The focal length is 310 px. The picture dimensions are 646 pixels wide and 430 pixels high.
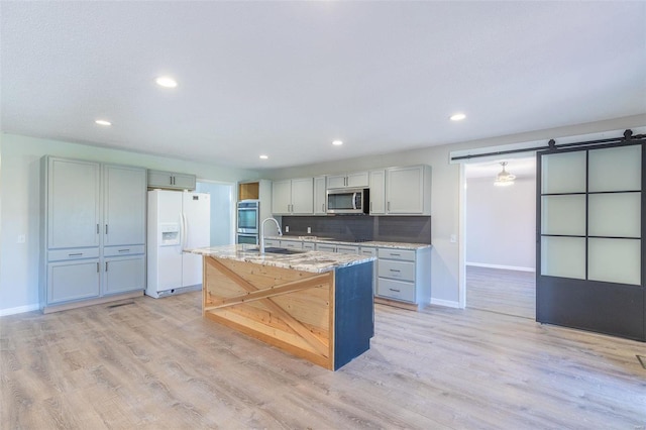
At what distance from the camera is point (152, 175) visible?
5383 mm

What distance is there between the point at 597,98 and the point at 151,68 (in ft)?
12.8

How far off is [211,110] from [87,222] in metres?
2.98

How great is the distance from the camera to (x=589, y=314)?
358cm

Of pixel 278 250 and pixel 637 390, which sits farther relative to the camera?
pixel 278 250

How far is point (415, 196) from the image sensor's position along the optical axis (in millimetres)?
4797

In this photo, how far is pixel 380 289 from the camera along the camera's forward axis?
15.7 ft

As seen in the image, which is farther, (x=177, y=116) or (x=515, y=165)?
(x=515, y=165)

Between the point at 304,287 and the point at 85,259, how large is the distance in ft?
12.1

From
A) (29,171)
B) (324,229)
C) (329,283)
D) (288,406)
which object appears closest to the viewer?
(288,406)

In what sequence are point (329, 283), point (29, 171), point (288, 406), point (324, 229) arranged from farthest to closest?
point (324, 229), point (29, 171), point (329, 283), point (288, 406)

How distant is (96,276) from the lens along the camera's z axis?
15.3 ft

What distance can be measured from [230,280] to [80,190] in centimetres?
277

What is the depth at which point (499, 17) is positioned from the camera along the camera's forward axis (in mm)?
1719

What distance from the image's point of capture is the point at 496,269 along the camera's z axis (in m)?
8.07

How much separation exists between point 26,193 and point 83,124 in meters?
1.60

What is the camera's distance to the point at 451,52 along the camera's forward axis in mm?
2072

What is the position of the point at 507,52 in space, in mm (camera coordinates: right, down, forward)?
(1247, -1096, 2072)

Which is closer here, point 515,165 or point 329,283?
point 329,283

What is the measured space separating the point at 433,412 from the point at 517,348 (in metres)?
1.61

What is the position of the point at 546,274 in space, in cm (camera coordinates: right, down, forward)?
(284, 75, 390)

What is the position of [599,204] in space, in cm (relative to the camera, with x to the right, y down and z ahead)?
(324, -12, 359)

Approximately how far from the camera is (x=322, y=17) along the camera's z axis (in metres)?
1.71
